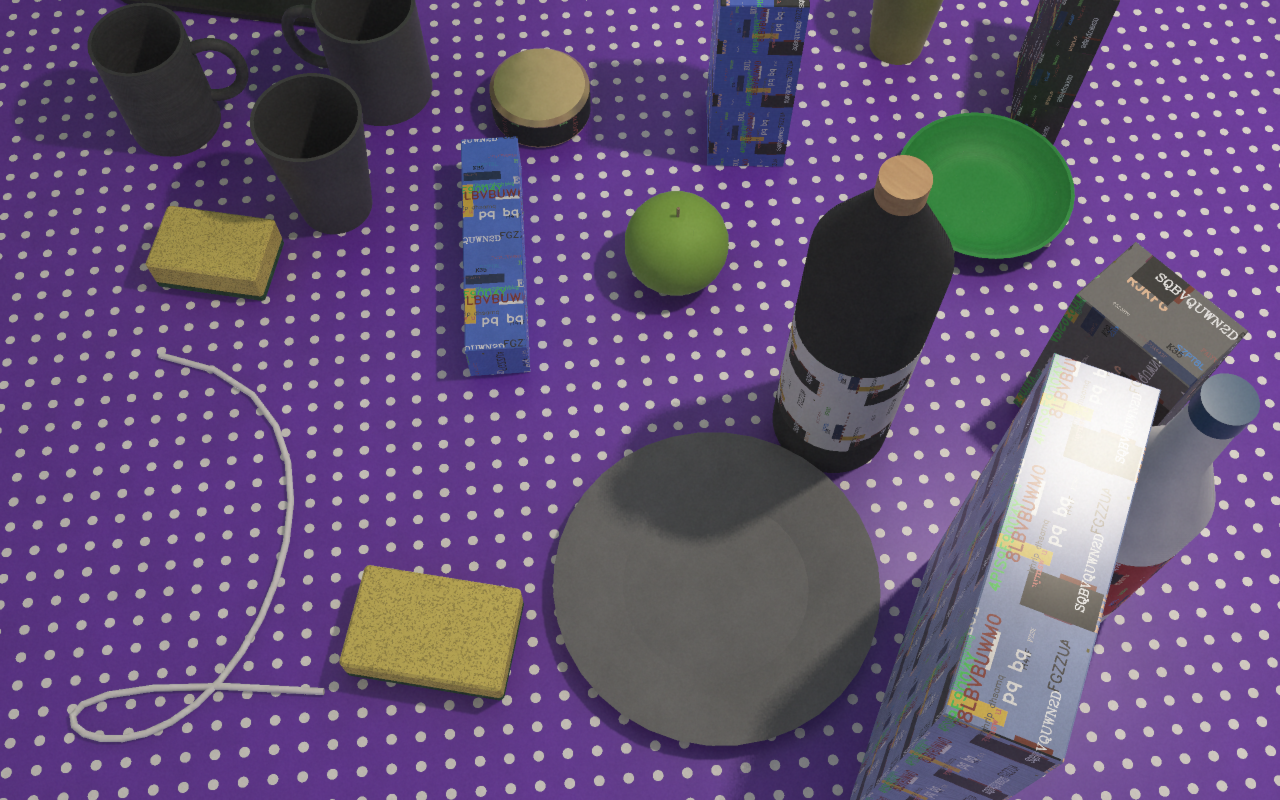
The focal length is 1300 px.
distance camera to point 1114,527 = 62 cm.
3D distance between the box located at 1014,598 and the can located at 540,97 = 65 cm.
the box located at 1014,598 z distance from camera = 61 cm.
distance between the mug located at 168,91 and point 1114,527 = 80 cm.
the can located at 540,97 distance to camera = 109 cm.
